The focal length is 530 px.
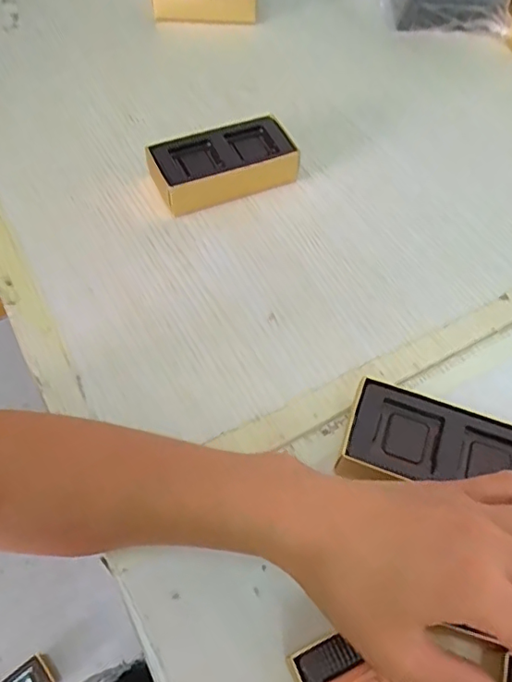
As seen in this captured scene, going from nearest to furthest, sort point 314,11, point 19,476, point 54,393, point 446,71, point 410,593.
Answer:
point 410,593
point 19,476
point 54,393
point 446,71
point 314,11

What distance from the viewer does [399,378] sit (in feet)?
1.175

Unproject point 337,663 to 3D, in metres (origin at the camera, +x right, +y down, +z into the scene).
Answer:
(0.037, 0.147, 0.243)

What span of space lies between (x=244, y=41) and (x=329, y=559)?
54.7 cm

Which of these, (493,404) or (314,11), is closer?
(493,404)

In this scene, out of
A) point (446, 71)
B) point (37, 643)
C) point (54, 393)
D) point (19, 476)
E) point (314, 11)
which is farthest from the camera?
point (37, 643)

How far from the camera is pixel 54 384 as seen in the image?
35.4cm

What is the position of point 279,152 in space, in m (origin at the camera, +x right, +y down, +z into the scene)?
(0.019, -0.156, 0.441)

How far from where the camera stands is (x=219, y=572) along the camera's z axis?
0.292 metres

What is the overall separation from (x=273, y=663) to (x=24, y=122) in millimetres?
617

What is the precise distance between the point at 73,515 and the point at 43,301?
185 mm

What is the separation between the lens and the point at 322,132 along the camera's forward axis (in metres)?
0.495

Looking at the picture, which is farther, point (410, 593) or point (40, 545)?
point (40, 545)

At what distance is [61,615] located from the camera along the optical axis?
95.1 cm

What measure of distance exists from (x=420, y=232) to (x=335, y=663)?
1.038 feet

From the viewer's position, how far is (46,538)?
26.5 cm

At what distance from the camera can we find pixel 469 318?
1.268ft

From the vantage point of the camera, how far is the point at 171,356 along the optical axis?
35.8 cm

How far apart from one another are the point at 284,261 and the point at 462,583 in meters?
0.256

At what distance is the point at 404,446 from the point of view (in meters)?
0.304

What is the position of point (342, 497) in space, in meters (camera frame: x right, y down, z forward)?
(0.039, 0.070, 0.240)

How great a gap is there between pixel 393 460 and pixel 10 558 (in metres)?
0.927

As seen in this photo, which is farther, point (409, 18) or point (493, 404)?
point (409, 18)
